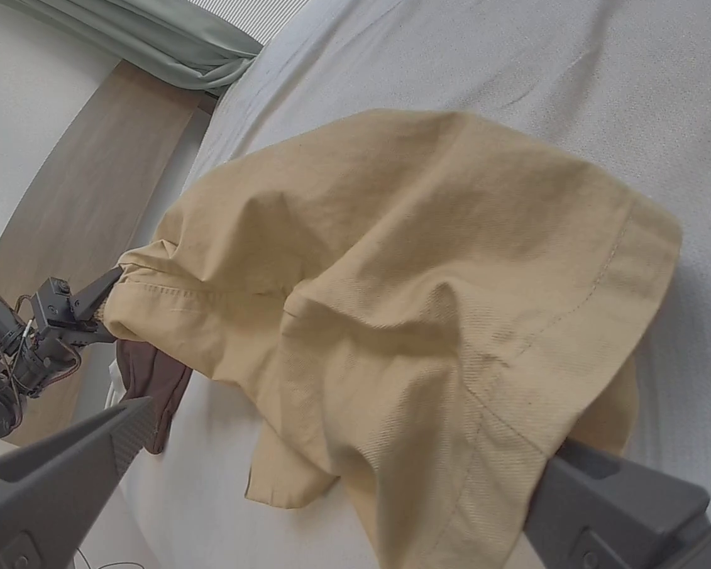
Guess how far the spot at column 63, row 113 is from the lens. 0.777m from the camera.
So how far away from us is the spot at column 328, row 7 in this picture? Maybe 0.603m.
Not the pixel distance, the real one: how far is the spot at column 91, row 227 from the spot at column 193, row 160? roughly 0.514m
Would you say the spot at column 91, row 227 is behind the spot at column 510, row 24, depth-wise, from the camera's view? yes
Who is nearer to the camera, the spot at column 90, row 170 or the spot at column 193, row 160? That's the spot at column 90, row 170.
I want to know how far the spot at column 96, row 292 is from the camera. It's roughly 0.271m from the lens.
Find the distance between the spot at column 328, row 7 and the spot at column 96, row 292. Around 0.774m.
